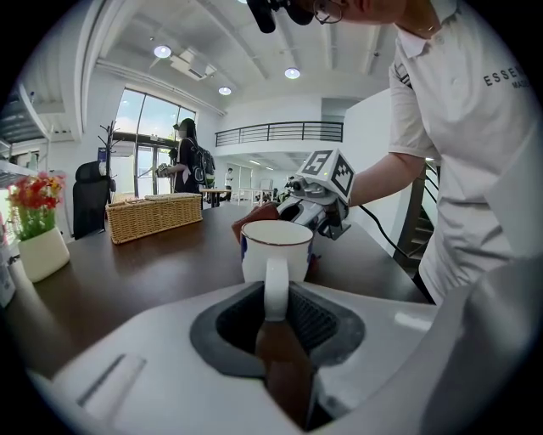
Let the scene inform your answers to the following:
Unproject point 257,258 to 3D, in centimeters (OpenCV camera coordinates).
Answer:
(-1.4, 3.8, 11.5)

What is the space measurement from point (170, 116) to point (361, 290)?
7508mm

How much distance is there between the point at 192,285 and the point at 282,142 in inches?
232.44

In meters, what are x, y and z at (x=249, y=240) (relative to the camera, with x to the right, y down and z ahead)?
(-0.022, 0.021, 0.119)

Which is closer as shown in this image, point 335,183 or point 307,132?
point 335,183

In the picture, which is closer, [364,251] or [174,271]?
[174,271]

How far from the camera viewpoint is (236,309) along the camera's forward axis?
7.1 centimetres

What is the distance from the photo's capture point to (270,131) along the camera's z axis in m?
5.059

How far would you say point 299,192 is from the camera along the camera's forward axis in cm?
23.0

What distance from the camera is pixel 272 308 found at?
0.301 ft

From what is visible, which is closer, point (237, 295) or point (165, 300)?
point (237, 295)

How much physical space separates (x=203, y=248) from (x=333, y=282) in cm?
27.0

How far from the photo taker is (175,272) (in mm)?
175

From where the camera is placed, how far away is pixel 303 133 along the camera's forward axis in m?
4.583

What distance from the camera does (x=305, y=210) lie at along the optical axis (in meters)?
0.200

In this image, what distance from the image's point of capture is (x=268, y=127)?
5.005m

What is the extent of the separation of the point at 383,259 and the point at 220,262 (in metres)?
0.366

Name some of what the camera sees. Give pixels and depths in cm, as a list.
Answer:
- cloth (254, 215): 19.9 cm
- mug (277, 249): 11.2 cm
